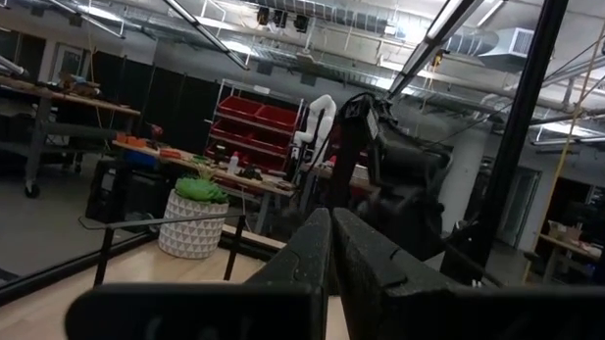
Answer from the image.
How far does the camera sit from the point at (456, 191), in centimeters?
458.9 cm.

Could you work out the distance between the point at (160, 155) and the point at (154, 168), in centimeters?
14.7 cm.

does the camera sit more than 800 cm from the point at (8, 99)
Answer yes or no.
No.

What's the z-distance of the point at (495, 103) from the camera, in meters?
4.359 m.

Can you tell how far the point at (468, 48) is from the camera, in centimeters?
319.8 cm.

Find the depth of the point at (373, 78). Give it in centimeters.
460.4 cm.

